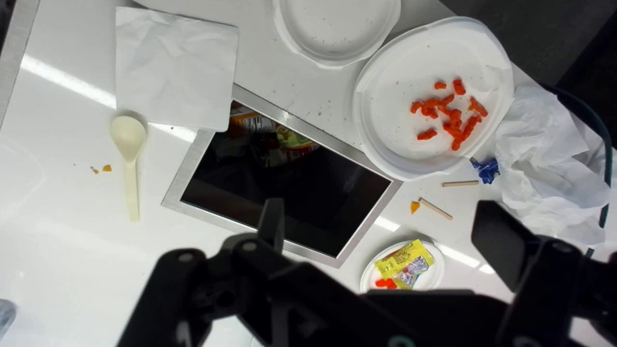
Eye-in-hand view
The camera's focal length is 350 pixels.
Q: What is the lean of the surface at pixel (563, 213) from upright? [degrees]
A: 73 deg
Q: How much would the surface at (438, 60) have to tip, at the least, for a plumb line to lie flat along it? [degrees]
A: 83 deg
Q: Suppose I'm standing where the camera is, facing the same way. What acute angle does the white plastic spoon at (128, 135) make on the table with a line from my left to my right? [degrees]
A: 75 deg
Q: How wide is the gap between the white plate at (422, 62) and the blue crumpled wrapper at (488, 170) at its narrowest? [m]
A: 0.021 m
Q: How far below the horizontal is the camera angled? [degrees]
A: 60 deg
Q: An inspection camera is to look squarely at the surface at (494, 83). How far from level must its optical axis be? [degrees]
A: 59 deg
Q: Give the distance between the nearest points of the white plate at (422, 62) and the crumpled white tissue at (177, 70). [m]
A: 0.144 m
